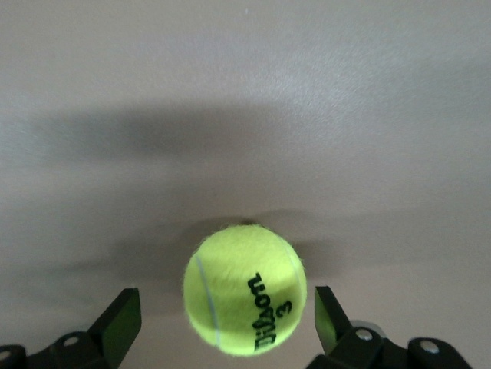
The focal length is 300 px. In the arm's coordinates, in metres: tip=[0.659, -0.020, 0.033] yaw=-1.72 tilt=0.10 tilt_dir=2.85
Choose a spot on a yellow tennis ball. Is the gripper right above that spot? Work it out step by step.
Yellow tennis ball: pixel (245, 288)
Where the gripper would land: (227, 294)
Error right in the picture ≈ 0.011 m
Error up in the picture ≈ 0.017 m
Picture right, in the arm's axes = (cos(yaw), sin(yaw)) = (cos(-1.72), sin(-1.72)) = (-0.149, -0.989)
Picture up, in the arm's axes = (-sin(yaw), cos(yaw)) = (0.989, -0.149)
Move = error right × picture right + error up × picture up = 0.011 × (-0.149, -0.989) + 0.017 × (0.989, -0.149) = (0.015, -0.013) m
New position = tip + move = (0.659, -0.020) + (0.015, -0.013) = (0.674, -0.033) m
Length of the move = √(0.015² + (-0.013)²) = 0.01985 m
Lined up (within 0.02 m)? 0.01985 < 0.02, so yes
